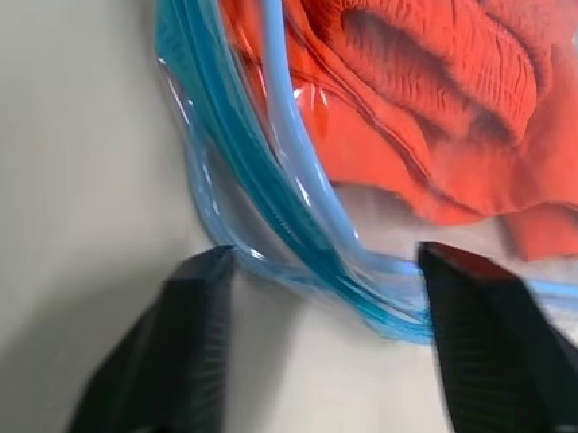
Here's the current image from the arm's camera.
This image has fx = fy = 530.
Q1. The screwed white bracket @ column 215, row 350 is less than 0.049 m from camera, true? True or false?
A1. screwed white bracket not found

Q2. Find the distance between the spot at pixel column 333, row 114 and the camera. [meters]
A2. 0.111

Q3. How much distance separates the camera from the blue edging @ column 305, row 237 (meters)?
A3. 0.101

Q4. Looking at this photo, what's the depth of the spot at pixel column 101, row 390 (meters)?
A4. 0.065

